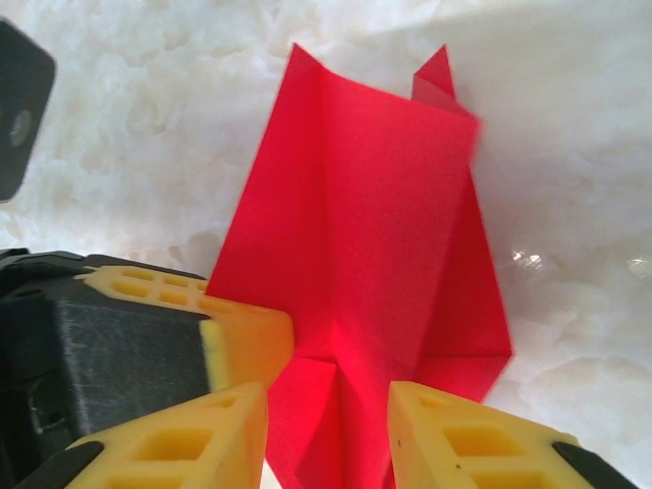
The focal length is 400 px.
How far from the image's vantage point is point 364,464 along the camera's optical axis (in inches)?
4.98

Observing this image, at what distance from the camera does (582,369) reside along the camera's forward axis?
12.4 cm

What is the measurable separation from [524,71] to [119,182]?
0.22 metres

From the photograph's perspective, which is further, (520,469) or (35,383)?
(35,383)

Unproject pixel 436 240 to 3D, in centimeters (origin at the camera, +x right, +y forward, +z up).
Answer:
(3.1, 11.2, 0.2)

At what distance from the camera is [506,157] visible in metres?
0.13

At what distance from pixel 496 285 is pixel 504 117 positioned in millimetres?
57

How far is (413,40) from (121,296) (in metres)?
0.13

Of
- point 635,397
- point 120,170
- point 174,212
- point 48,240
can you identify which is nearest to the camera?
point 635,397

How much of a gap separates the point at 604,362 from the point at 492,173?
0.07 metres

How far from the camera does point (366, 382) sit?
124 mm

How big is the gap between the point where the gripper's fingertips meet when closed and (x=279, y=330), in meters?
0.03

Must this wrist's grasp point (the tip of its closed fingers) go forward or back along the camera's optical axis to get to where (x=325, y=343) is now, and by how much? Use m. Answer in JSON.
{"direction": "forward", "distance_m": 0.040}

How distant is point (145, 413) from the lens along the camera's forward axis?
0.309ft

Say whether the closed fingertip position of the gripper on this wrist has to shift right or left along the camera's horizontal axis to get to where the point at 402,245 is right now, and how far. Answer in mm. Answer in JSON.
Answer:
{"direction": "right", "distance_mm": 21}

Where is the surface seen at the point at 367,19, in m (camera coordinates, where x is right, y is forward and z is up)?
(0.016, 0.158, 0.091)

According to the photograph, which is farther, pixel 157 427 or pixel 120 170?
pixel 120 170

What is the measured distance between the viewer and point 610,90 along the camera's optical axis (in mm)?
120

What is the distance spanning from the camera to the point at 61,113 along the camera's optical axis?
0.884 feet

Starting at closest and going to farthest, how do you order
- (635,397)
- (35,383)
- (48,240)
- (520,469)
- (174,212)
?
(520,469)
(35,383)
(635,397)
(174,212)
(48,240)

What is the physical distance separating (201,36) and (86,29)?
0.11 meters

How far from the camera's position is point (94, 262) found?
0.13 metres

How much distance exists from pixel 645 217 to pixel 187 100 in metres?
0.20

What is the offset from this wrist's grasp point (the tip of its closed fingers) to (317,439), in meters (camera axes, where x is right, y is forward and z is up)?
(-0.004, 0.041, -0.029)

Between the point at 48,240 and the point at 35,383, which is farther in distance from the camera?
the point at 48,240

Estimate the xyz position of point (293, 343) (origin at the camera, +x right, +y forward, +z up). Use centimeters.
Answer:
(-1.0, 12.9, -3.0)

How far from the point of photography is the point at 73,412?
0.09m
